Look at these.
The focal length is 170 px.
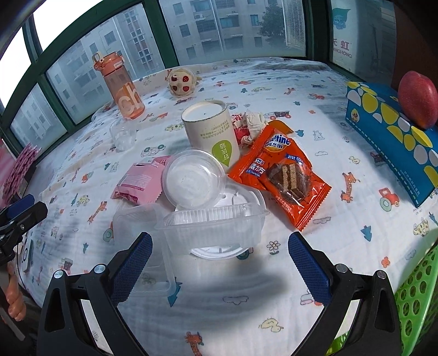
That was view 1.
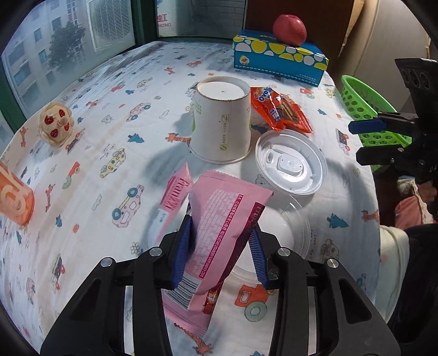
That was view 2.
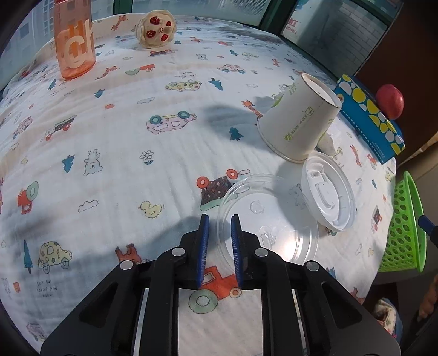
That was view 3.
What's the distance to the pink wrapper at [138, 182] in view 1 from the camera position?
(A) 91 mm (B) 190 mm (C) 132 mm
B
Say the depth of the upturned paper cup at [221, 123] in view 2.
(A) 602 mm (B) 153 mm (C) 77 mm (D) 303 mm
B
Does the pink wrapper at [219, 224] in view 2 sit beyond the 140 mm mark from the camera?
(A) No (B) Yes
A
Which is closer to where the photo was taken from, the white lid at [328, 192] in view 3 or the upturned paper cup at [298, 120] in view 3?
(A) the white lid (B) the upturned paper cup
B
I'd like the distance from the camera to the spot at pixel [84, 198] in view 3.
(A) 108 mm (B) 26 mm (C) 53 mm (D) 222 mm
A
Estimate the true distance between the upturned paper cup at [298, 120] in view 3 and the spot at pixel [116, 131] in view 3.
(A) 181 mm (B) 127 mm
A
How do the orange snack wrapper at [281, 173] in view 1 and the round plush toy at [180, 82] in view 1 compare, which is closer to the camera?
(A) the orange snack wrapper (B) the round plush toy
A
